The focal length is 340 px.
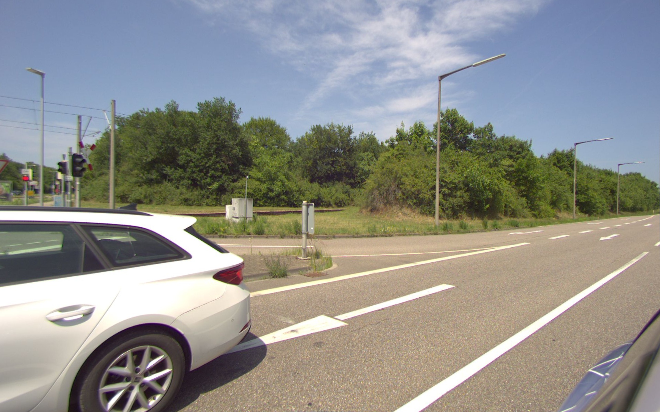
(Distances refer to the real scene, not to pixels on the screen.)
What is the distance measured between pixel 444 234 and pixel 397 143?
16399 mm

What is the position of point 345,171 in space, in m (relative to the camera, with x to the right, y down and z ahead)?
(3.39, -4.94, 57.29)

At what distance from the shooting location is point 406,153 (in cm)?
3066

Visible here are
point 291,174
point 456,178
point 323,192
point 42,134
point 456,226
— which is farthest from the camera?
point 291,174

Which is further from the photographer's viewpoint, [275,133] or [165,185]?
[275,133]

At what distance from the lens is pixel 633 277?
7.13 meters

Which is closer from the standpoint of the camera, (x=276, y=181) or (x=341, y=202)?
(x=276, y=181)

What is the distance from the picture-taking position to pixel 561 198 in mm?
40053

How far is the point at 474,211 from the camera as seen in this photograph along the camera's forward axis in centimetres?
2790

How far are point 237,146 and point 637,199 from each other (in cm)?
8968

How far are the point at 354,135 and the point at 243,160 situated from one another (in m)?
21.6

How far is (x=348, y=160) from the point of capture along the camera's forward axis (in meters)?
54.5

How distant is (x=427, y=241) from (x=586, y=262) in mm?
5928

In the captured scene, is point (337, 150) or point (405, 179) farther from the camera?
point (337, 150)

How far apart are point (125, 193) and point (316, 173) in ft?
90.4

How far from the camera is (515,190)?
34.2m

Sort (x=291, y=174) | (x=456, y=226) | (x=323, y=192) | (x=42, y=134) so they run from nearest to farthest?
(x=42, y=134), (x=456, y=226), (x=323, y=192), (x=291, y=174)

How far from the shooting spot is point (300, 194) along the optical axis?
45793mm

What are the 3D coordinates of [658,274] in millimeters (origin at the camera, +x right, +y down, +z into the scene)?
(7383, 1551, 7564)

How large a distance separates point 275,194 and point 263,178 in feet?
8.40

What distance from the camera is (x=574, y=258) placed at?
9.77 meters

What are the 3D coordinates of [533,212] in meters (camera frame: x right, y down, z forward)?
(21.55, 1.04, 35.38)

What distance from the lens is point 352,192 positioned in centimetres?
5264
